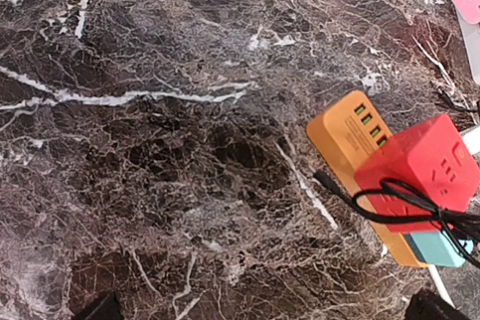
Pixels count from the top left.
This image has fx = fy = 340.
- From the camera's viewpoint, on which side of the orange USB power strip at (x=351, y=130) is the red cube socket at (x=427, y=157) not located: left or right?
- left
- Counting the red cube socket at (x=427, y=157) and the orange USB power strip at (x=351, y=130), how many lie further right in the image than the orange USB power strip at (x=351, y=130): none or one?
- one
